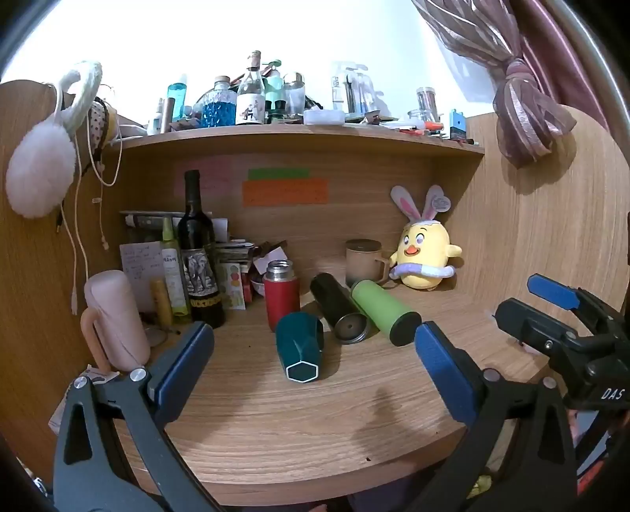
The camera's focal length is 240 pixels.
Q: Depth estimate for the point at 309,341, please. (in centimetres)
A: 30.8 centimetres.
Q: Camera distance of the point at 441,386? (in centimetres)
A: 8.2 centimetres.
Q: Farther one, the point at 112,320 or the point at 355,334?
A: The point at 355,334.
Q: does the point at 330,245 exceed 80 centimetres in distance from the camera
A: No.
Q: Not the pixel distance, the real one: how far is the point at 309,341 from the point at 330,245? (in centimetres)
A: 36.5 centimetres.
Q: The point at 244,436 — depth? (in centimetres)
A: 21.2 centimetres.
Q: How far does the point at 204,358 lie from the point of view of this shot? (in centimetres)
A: 9.3 centimetres.
